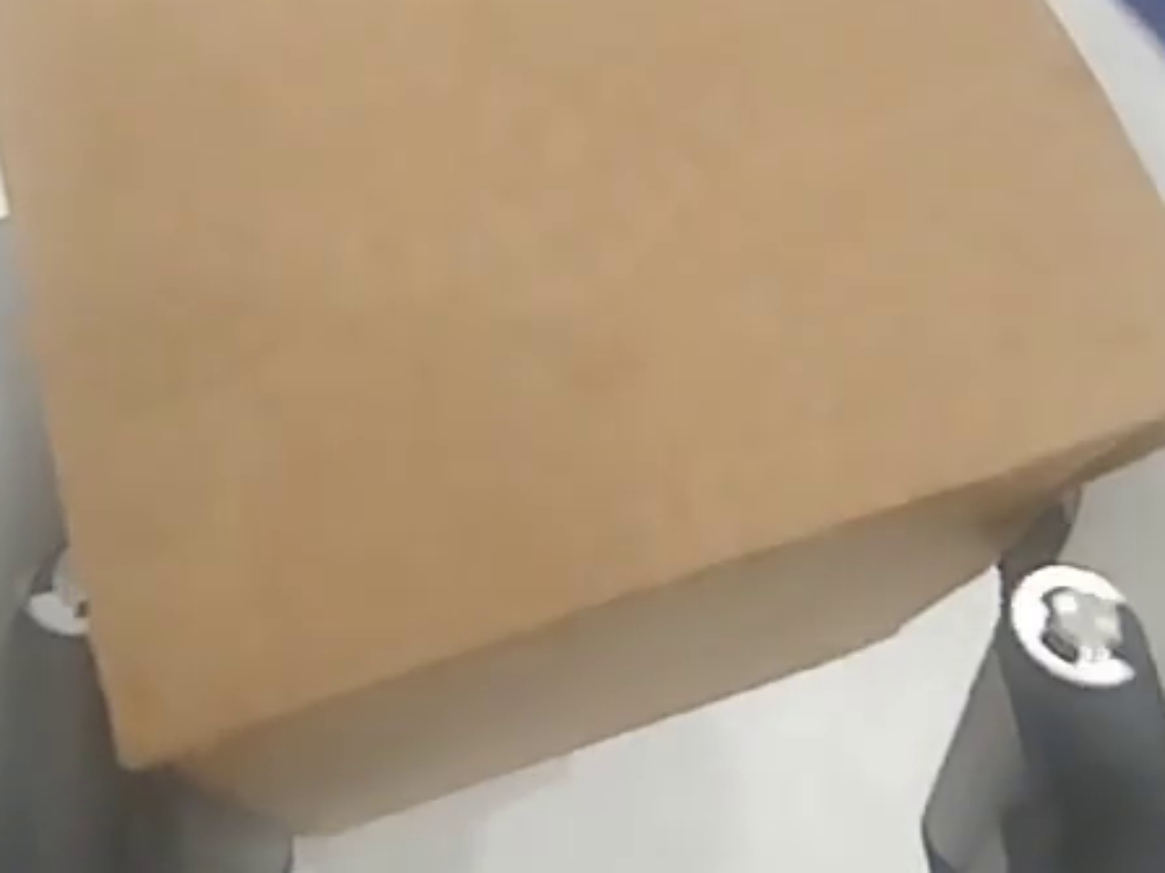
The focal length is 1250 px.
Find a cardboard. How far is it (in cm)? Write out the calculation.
Pixel: (582, 225)
Opposite edges: (30, 311), (1098, 93)
Span in the image = √((1098 − 30)² + (311 − 93)²) = 1090 px
True span ≈ 7.5 cm
Distance = focal length × true span ÷ span in the image = 1250 × 7.5 ÷ 1090 = 8.6 cm
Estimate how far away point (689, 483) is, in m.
0.076
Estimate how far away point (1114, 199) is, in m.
0.088
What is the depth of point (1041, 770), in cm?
7.6
